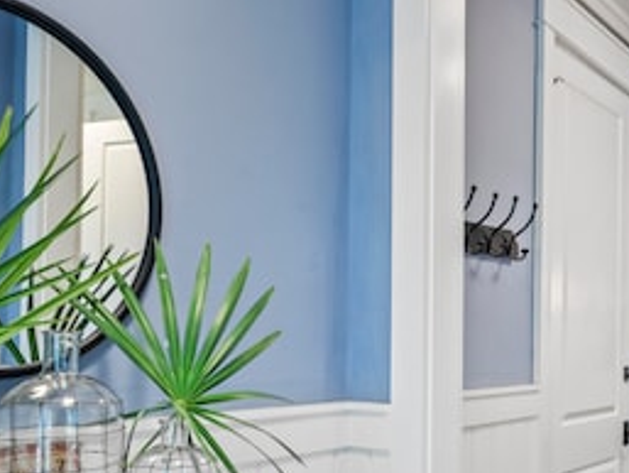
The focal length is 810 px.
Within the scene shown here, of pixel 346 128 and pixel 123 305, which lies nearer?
pixel 123 305

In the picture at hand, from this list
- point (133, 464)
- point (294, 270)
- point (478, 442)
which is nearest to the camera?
point (133, 464)

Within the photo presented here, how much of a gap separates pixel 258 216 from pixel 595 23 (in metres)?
1.89

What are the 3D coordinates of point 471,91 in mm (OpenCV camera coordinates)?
(438, -394, 2271)

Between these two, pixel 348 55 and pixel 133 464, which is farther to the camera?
pixel 348 55

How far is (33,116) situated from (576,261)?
203 centimetres

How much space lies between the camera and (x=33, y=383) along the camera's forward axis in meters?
1.14

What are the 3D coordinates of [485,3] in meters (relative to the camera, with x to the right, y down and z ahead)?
(0.49, -0.65, 2.36)

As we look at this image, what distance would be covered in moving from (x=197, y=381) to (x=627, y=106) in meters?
2.58

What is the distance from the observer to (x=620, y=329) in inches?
122

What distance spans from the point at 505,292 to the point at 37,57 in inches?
59.5

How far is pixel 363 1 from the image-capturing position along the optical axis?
1.88 meters

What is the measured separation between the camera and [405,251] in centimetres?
170

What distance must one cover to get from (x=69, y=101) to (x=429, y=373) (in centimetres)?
84

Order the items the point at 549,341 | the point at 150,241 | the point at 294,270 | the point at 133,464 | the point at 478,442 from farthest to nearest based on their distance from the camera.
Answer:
1. the point at 549,341
2. the point at 478,442
3. the point at 294,270
4. the point at 150,241
5. the point at 133,464

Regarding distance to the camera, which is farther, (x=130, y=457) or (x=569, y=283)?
(x=569, y=283)

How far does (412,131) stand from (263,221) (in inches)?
14.6

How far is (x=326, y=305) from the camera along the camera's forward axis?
5.76 ft

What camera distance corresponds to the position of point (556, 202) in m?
2.64

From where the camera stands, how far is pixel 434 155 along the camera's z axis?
1.71m

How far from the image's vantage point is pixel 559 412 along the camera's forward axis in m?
2.62

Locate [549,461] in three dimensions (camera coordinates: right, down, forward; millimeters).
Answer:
(762, 728, 2515)

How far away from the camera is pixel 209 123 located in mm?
1561
